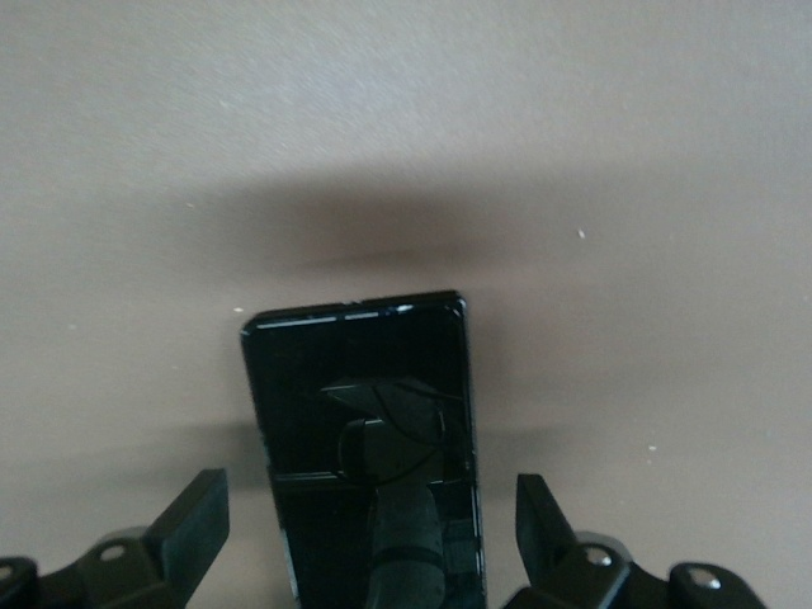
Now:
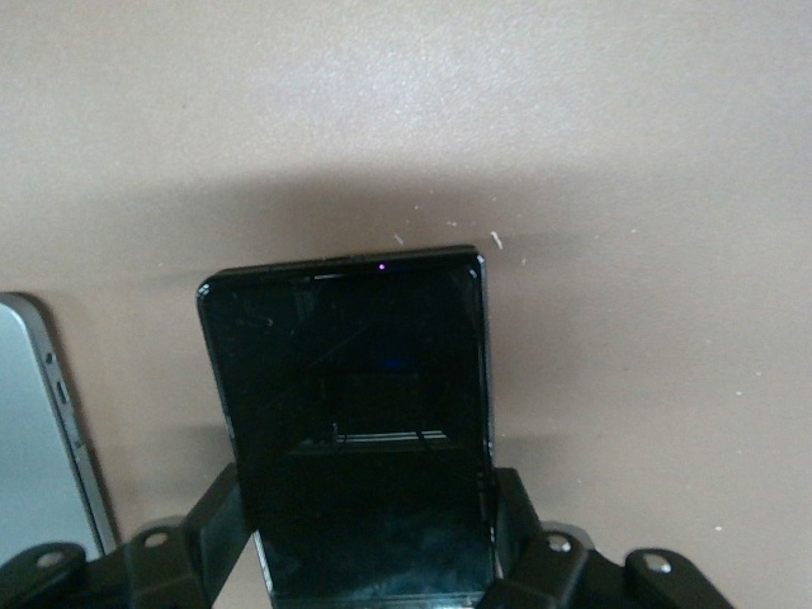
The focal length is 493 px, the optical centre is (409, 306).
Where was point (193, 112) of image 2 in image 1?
out of view
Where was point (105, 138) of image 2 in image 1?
out of view
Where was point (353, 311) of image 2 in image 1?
moved
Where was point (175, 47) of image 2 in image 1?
out of view
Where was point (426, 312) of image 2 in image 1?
moved
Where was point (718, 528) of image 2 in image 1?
out of view
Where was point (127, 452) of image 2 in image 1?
out of view
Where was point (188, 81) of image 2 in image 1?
out of view
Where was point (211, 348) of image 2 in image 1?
moved
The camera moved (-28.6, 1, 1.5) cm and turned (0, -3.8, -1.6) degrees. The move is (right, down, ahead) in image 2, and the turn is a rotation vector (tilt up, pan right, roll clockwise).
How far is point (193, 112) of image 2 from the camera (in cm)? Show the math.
Same point in image 1: out of view, so can't triangulate
Depth ~ 13.9 cm
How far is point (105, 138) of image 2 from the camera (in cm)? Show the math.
Same point in image 1: out of view, so can't triangulate
Depth ~ 14.1 cm
